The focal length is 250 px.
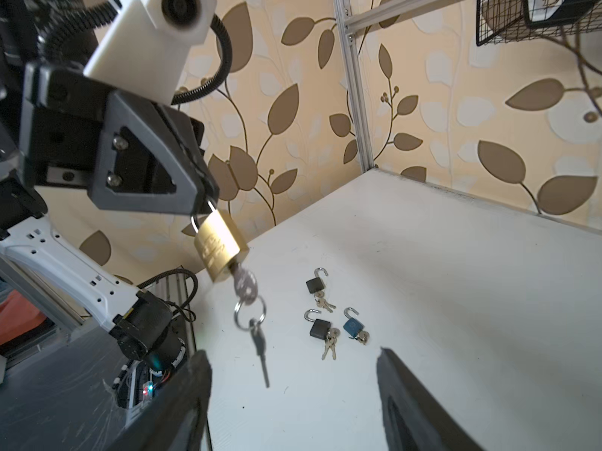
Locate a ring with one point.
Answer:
(250,312)

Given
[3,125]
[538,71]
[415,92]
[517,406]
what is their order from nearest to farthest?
[3,125] → [517,406] → [538,71] → [415,92]

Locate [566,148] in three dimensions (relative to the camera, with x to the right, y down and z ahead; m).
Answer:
(0.478, -0.131, 0.465)

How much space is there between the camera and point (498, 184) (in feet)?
1.959

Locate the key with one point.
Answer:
(245, 288)

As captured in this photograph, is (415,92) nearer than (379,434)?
No

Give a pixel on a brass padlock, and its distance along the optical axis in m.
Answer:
[219, 244], 0.119 m

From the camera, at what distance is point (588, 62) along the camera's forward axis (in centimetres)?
39.5

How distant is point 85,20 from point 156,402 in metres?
0.212

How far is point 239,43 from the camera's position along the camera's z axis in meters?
0.645

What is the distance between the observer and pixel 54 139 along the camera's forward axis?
13.4cm

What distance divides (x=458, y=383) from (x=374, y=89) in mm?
735

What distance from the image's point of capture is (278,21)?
671mm

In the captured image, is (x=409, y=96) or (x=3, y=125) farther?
(x=409, y=96)

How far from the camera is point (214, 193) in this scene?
13.0 centimetres

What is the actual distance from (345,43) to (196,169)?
822mm

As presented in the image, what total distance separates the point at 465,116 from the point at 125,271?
3.118ft

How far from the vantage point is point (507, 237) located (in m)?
0.508

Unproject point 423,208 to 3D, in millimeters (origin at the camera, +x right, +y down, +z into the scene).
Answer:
(313, -41, 654)

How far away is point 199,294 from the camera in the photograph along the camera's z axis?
0.645m
